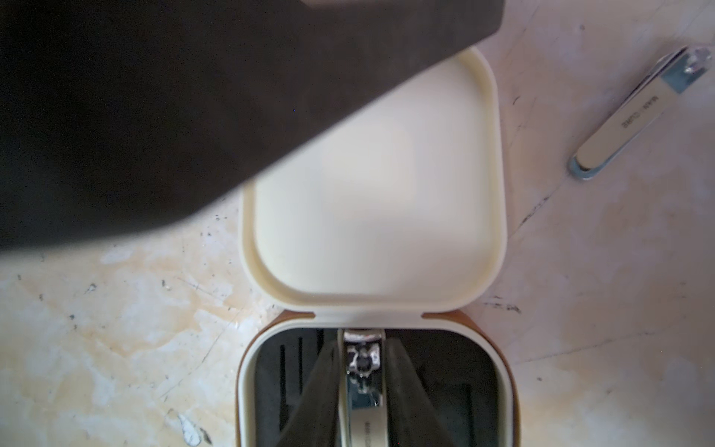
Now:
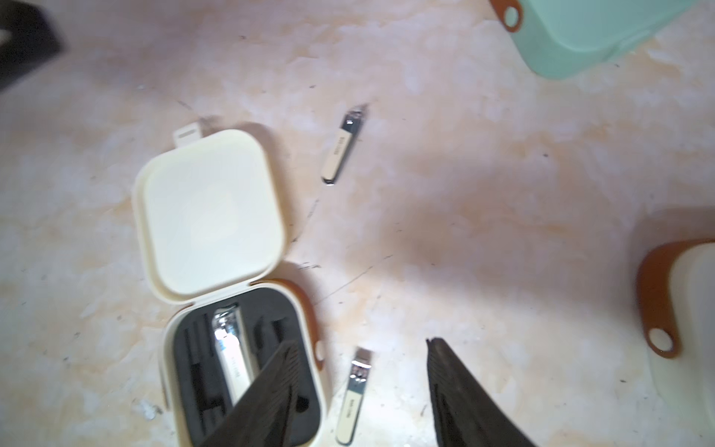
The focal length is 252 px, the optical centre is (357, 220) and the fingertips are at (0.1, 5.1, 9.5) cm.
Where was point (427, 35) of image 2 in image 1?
out of view
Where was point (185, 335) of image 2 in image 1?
[280, 355]
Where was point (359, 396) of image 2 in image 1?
out of view
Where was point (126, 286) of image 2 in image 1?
[180, 237]
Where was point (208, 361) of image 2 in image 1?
[310, 408]
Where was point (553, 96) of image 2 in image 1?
out of view
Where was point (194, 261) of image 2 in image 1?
[324, 248]
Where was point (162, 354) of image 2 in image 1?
[242, 375]
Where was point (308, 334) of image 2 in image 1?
[511, 421]
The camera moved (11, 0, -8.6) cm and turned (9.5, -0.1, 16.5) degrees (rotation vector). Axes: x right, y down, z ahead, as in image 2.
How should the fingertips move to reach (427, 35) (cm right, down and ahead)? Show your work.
Same point in image 1: out of view, so can't triangulate
Depth by eye: about 20.5 cm
Right of the camera: about 5.7 cm
Down from the camera: about -14.0 cm
Offset = (right, down, depth) - fingertips = (5.7, -14.0, 20.5) - (0.1, 5.1, 9.5) = (5.6, -19.1, 11.0) cm
Between the fingers? no
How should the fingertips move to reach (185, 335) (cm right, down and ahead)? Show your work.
Same point in image 1: (280, 355)
Lens distortion: small
Corrected for the turn = (280, 355) rotated by (-9.5, 0.1, -16.5) degrees = (324, 433)
Shift in x = 324 - 185 = 139 px
Pixels from centre = 324 - 357 = -33 px
Depth = (focal length * move right - pixels from centre * move ahead) / shift = (252 * 11 - (-33) * (-8.6)) / 139 = (2772 - 283.8) / 139 = 2488.2 / 139 = 17.9 cm
Right of the camera: about -12.3 cm
Down from the camera: about 7.7 cm
Offset = (right, down, depth) - fingertips = (-12.3, 7.7, 17.9) - (0.1, 5.1, 9.5) = (-12.4, 2.6, 8.4) cm
Between the fingers? no
